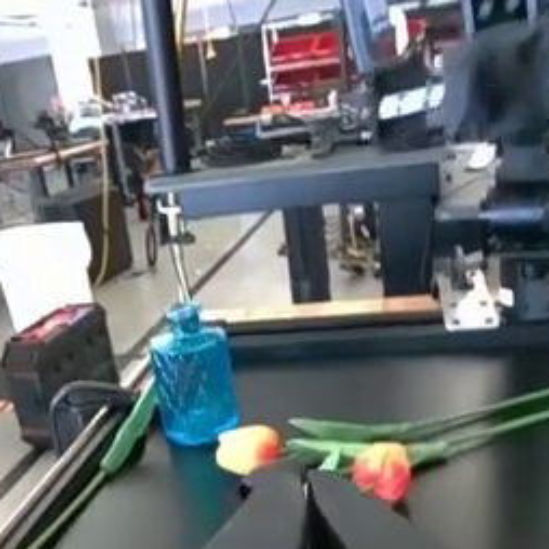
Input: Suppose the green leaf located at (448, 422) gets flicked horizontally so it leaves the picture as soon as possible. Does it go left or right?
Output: right
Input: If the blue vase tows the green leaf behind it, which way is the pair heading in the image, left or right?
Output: left
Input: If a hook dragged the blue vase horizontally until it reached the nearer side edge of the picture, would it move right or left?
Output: left
